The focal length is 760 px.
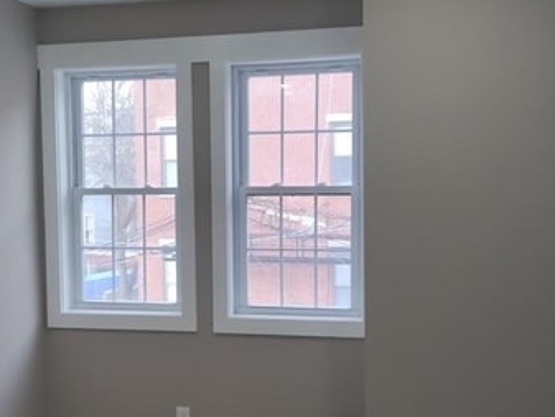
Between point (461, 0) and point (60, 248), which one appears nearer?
point (461, 0)

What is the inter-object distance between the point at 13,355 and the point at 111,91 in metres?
1.49

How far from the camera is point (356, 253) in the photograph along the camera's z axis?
12.5 ft

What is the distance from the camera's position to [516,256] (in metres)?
2.87

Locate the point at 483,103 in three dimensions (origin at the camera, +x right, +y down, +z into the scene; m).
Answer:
(0.78, -0.40, 2.88)

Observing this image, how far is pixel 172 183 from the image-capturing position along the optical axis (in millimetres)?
4039

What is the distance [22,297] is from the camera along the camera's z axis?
12.8 feet

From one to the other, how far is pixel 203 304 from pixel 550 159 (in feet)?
6.24

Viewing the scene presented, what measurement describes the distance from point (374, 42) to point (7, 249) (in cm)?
208

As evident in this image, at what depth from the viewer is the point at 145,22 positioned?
397 centimetres

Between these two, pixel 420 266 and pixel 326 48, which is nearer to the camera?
pixel 420 266

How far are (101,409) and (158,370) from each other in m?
0.41

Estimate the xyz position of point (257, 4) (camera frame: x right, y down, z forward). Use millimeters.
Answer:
(-100, -1020, 3830)

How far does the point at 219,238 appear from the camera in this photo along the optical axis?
387 centimetres

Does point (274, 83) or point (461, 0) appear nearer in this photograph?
point (461, 0)

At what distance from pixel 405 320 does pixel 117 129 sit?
79.3 inches

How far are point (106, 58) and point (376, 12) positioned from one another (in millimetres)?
1643

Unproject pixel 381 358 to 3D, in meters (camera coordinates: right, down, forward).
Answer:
(0.41, 0.60, 2.99)

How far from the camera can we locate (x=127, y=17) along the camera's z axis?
157 inches

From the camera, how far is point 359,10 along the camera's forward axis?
12.2ft

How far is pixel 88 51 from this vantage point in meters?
4.01
